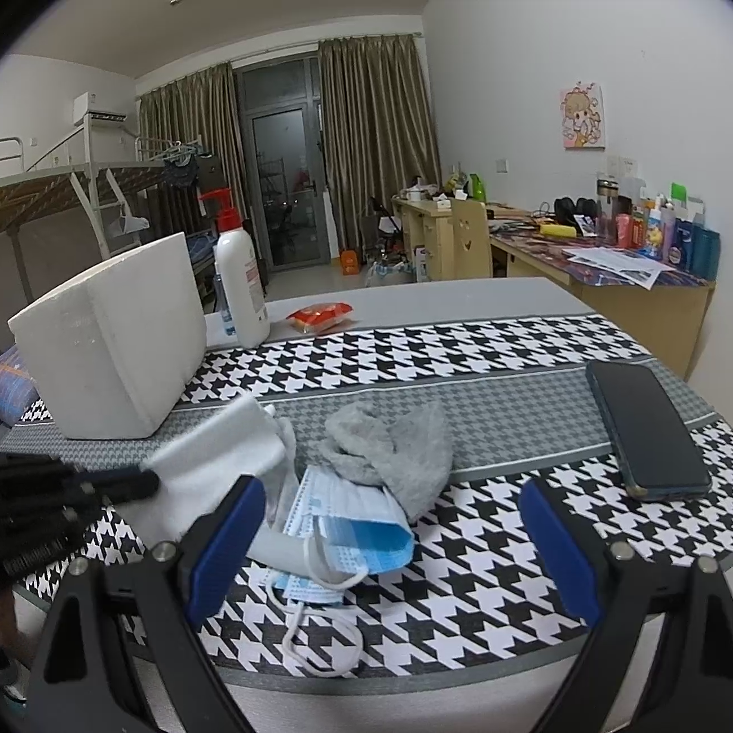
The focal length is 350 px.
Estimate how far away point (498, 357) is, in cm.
33.5
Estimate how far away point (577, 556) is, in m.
0.070
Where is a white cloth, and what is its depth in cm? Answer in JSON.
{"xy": [216, 457], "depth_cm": 18.1}
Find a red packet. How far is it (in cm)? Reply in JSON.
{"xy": [319, 316], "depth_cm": 40.4}
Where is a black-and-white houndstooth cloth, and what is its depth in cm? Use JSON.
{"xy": [447, 350], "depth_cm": 35.5}
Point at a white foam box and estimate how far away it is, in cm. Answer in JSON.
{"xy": [109, 350], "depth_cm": 21.3}
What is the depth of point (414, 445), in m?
0.210
